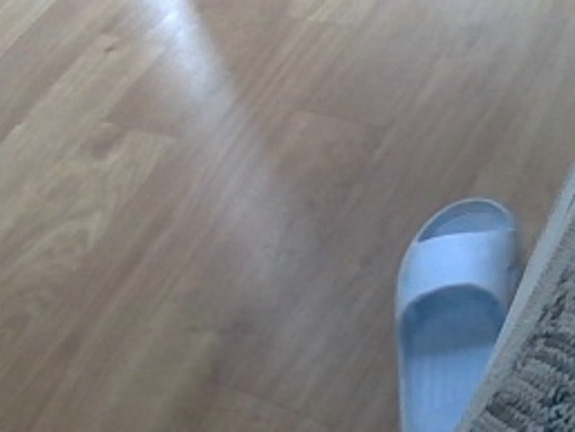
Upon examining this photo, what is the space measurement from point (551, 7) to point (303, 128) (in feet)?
1.042

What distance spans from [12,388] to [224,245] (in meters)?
0.256

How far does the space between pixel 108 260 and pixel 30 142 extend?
0.285 meters

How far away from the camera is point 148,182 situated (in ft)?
3.481

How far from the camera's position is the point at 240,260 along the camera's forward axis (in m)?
0.922

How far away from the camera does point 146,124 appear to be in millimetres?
1139

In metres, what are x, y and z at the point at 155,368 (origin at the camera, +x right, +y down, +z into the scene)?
(-0.125, 0.147, 0.868)

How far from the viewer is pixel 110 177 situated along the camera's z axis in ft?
3.573

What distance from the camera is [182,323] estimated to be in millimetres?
893

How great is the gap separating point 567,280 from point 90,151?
3.536 feet

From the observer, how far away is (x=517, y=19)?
102.6 centimetres

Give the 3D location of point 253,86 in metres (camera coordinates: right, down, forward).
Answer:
(-0.038, -0.157, 1.116)

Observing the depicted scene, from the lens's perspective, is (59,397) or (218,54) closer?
(59,397)

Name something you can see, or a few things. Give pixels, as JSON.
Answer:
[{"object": "pale blue slide", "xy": [448, 301]}]

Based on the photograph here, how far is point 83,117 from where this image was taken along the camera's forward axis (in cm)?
119.6

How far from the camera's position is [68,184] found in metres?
1.111
